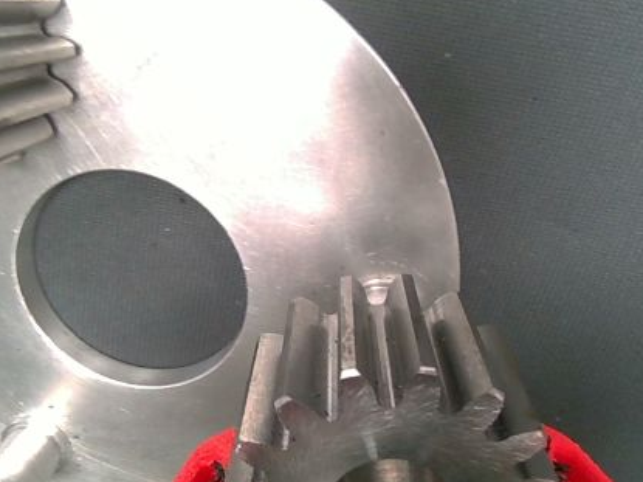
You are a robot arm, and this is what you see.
what is distance of the flat silvery disc seen at [244, 149] to the camera
In cm, please. Roughly is fine. Say it as you would aloud. -> eleven centimetres
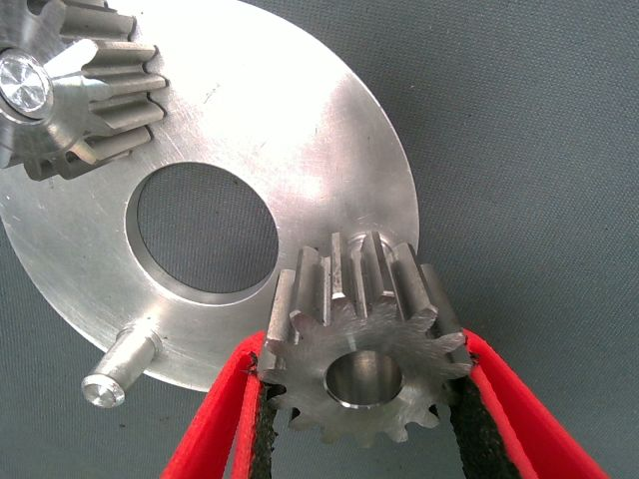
what is distance of the spot at pixel [220, 453] to the camera
In cm, please. Roughly is fine. Say it as you would aloud. -> seven centimetres
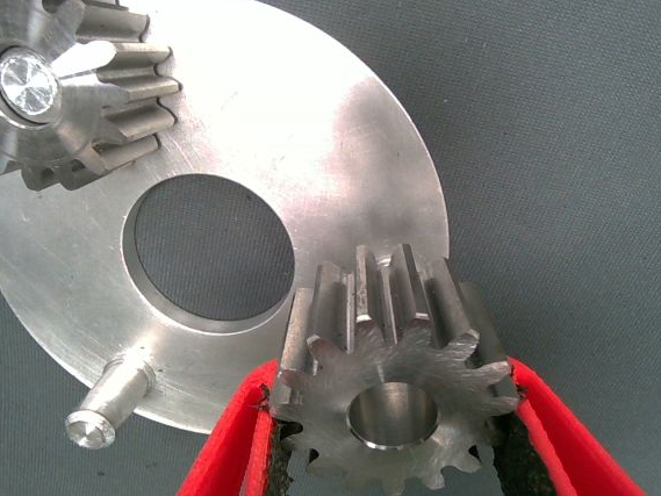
what is distance of the gear seen at [394, 369] to the camera
In cm, please. Roughly is fine. Say it as you would aloud. -> seven centimetres
